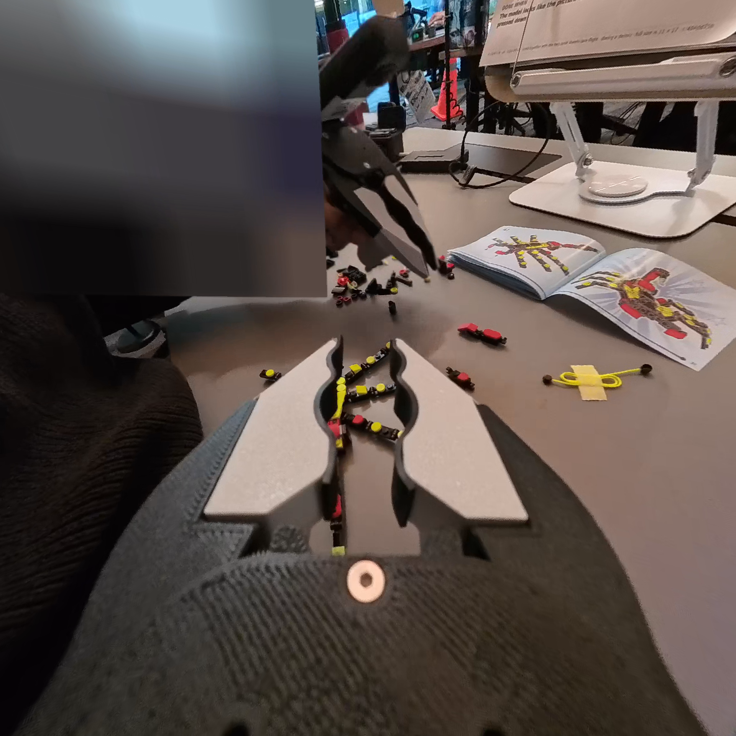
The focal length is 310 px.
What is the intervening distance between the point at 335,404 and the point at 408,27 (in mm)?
3394

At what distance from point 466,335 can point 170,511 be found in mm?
278

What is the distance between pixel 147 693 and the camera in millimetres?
39

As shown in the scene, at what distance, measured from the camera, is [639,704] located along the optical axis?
3.9 centimetres

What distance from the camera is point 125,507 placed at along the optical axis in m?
0.182

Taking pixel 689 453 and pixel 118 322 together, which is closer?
pixel 689 453

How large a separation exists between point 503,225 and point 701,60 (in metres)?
0.202

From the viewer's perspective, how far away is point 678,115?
1389mm

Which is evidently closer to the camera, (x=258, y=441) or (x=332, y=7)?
(x=258, y=441)

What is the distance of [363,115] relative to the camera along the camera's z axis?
0.927 m

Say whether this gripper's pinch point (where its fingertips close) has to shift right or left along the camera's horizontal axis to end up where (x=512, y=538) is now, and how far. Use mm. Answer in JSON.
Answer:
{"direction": "right", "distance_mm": 28}

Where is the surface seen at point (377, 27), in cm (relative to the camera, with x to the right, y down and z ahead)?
(0.6, -22.6, 20.5)

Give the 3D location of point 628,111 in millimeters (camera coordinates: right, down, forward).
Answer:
(1660, -1633, 1968)

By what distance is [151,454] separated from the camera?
207mm

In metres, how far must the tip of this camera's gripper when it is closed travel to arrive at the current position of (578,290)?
0.237

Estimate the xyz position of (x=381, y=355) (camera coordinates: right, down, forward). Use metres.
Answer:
(0.013, -0.012, 0.292)

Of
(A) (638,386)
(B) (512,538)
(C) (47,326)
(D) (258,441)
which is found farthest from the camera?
(A) (638,386)

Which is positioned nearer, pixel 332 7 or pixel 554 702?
pixel 554 702

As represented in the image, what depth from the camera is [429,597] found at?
4.8 cm

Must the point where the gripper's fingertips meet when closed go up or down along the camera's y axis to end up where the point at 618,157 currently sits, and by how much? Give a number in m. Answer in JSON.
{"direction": "up", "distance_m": 0.311}

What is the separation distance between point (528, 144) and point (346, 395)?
0.657 meters

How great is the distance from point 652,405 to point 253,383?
332 mm

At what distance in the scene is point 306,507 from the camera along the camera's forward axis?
0.225 ft

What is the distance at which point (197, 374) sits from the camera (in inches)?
13.55

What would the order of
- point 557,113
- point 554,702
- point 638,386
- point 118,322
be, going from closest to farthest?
point 554,702 → point 638,386 → point 118,322 → point 557,113

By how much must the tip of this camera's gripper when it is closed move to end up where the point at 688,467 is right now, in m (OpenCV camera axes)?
(0.193, 0.074, 0.034)

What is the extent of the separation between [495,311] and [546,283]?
2.27 inches
